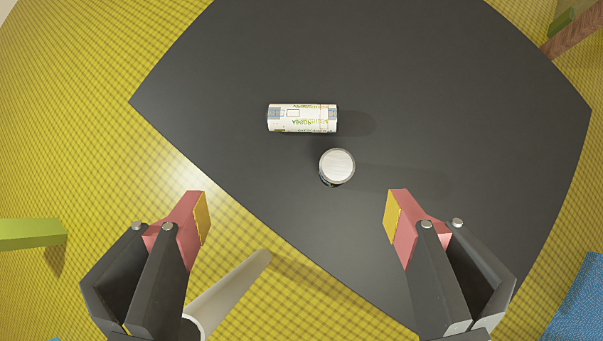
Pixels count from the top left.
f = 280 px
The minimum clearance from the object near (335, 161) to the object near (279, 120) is 4.8cm.
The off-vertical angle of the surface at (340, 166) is 90°.
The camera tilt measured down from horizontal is 83°.
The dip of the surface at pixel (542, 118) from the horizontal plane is 0°.
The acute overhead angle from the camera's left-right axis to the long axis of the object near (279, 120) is 2°.
